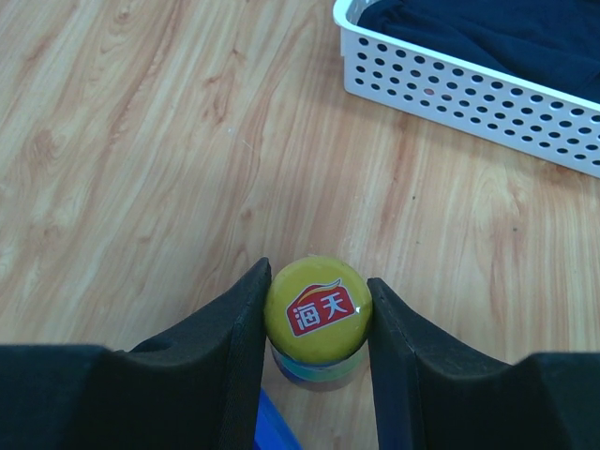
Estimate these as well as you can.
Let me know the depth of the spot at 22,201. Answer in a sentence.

The spot at 22,201 appears at a camera distance of 34.9 cm.

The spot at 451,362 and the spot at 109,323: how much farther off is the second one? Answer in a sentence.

Behind the spot at 451,362, at a greater camera distance, sits the spot at 109,323, by 24.0 cm.

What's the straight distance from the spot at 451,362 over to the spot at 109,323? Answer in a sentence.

From the spot at 451,362 to the spot at 109,323 it is 29.8 cm.

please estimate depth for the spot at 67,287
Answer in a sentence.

Along the camera's viewing axis, the spot at 67,287 is 32.2 cm out.

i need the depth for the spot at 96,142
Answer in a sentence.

From the viewpoint of this photo, the spot at 96,142 is 36.6 cm away.

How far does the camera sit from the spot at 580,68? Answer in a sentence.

The spot at 580,68 has a depth from the camera of 26.5 cm.

